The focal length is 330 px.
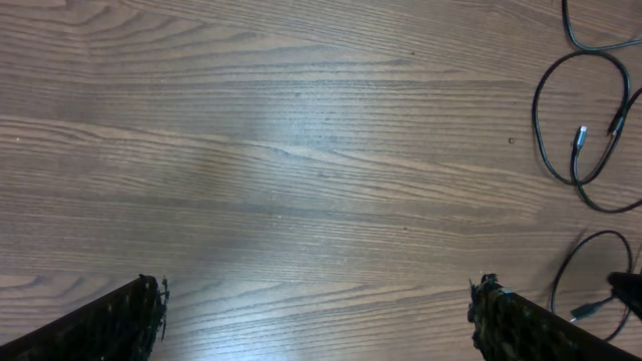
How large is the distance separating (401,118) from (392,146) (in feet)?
0.120

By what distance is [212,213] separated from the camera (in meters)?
0.366

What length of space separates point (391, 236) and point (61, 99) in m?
0.393

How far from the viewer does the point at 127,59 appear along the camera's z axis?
337 mm

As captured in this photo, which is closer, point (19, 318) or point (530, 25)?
point (19, 318)

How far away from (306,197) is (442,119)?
0.200 meters

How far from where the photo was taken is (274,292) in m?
0.387

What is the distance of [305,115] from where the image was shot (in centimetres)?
37.9

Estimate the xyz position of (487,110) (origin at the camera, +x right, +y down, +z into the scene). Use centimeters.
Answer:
(21.7, -9.3, 42.7)

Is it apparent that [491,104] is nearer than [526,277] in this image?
Yes

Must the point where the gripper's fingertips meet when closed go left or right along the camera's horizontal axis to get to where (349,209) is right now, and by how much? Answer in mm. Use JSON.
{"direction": "right", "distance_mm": 34}

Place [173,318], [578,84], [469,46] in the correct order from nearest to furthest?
[173,318] < [469,46] < [578,84]

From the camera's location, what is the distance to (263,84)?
367 millimetres

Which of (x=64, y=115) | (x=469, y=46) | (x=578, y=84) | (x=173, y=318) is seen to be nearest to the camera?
(x=64, y=115)

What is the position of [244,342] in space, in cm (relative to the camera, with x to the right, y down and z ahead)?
(-9.2, 19.1, 38.5)

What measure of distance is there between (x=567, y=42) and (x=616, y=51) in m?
0.085

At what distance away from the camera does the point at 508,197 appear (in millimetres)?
443

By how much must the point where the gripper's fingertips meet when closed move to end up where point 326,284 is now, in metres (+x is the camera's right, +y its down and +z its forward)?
(0.006, 0.093, 0.305)

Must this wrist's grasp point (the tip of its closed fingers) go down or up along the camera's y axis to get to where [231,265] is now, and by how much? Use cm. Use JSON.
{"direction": "down", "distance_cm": 6.3}

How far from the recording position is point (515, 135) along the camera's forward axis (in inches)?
17.24

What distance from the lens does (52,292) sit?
33.9cm

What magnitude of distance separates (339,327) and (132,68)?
37.9 centimetres

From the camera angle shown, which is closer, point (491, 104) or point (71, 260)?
point (71, 260)

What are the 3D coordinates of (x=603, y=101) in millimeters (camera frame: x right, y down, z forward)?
(405, -114, 464)

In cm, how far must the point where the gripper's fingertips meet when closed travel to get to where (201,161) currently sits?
30.0

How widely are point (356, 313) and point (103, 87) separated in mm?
385

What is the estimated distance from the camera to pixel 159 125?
0.348 m
